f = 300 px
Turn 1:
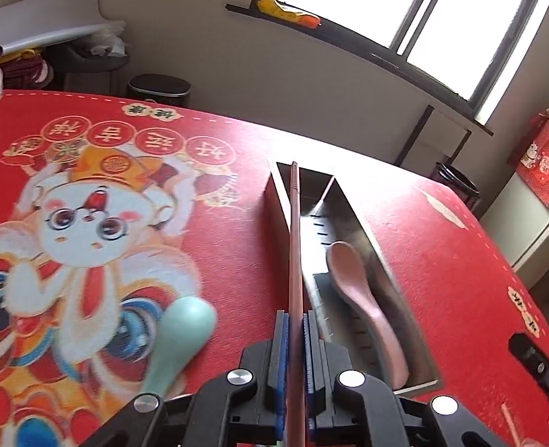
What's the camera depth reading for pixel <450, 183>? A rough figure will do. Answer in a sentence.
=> In this image, the depth of pixel <450, 183> is roughly 119 centimetres.
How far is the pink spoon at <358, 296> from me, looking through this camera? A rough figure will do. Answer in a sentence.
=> The pink spoon at <358, 296> appears at a camera distance of 26 centimetres.
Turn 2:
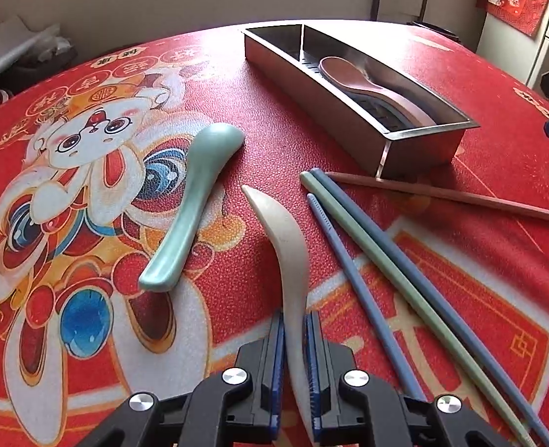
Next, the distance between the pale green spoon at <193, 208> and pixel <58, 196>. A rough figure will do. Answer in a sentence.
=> The direct distance between the pale green spoon at <193, 208> and pixel <58, 196> works out to 12 centimetres.
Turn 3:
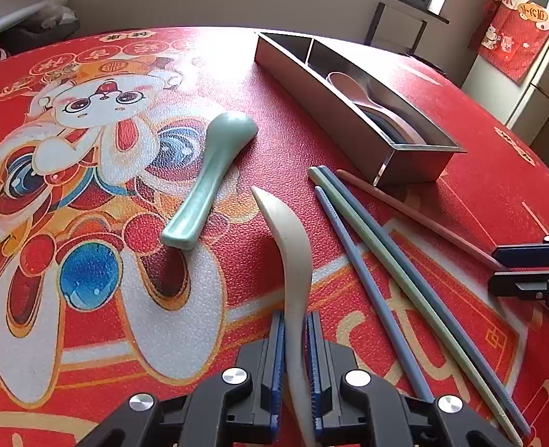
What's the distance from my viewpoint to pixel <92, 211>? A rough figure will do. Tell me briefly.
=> In camera coordinates, pixel <92, 211> has a depth of 15 centimetres.
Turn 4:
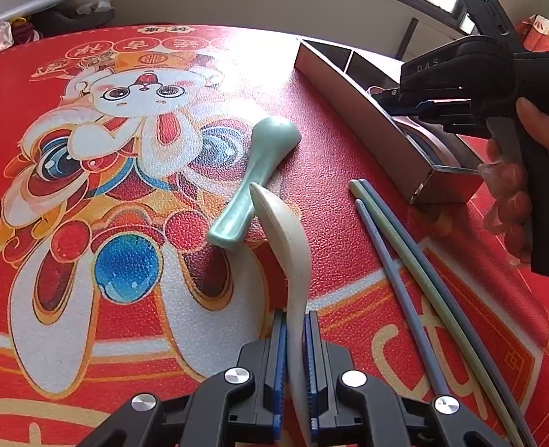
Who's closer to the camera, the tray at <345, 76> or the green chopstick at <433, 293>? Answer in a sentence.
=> Between the green chopstick at <433, 293> and the tray at <345, 76>, the nearer to the camera turns out to be the green chopstick.
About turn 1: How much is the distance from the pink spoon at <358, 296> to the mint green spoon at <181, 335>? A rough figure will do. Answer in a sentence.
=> The direct distance between the pink spoon at <358, 296> and the mint green spoon at <181, 335> works out to 16 centimetres.
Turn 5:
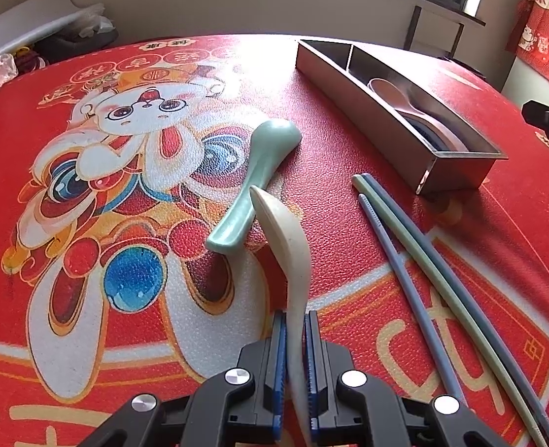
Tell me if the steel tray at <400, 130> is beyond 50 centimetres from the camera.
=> no
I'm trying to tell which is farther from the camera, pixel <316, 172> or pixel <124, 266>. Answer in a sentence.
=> Comparing how far pixel <316, 172> and pixel <124, 266> are from the camera, the farther is pixel <316, 172>.
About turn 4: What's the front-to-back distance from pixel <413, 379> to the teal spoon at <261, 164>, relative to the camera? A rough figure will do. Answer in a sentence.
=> From the viewpoint, the teal spoon at <261, 164> is farther than pixel <413, 379> by approximately 7 centimetres.
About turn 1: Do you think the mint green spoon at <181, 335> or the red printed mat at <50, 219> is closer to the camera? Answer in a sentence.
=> Of the mint green spoon at <181, 335> and the red printed mat at <50, 219>, the shallower in depth is the mint green spoon.
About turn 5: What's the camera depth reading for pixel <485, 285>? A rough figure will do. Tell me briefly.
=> Along the camera's viewing axis, pixel <485, 285> is 15 centimetres out.
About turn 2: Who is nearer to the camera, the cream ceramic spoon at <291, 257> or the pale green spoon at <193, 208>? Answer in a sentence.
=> Of the cream ceramic spoon at <291, 257> and the pale green spoon at <193, 208>, nearest the camera position is the cream ceramic spoon.
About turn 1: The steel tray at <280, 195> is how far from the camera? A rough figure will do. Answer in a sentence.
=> The camera's distance to the steel tray at <280, 195> comes out to 31 centimetres.
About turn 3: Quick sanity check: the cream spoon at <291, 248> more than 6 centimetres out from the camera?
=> yes
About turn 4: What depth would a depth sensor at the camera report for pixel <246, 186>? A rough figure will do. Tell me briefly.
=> Pixel <246, 186> lies at roughly 17 centimetres from the camera.
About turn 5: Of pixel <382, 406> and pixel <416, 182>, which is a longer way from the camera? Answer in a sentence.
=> Between pixel <382, 406> and pixel <416, 182>, the one lying at greater depth is pixel <416, 182>.
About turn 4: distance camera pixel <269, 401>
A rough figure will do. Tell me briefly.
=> The camera is separated from pixel <269, 401> by 7 centimetres.
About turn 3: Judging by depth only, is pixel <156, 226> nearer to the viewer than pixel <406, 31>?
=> yes
